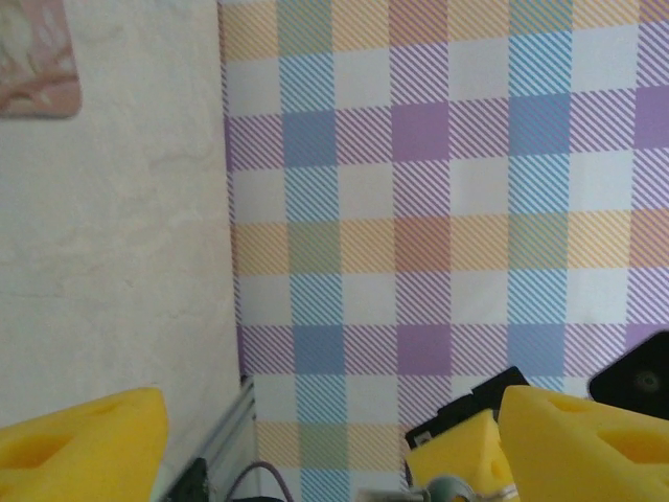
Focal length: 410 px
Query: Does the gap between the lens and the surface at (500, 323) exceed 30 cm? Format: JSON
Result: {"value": true}
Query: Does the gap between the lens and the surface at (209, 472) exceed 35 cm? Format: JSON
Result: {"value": true}
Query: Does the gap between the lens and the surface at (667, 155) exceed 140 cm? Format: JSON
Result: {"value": false}
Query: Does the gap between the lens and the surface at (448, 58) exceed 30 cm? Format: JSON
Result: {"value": true}
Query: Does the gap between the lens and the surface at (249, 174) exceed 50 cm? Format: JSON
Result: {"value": true}
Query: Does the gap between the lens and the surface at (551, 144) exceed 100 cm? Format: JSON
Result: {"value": false}
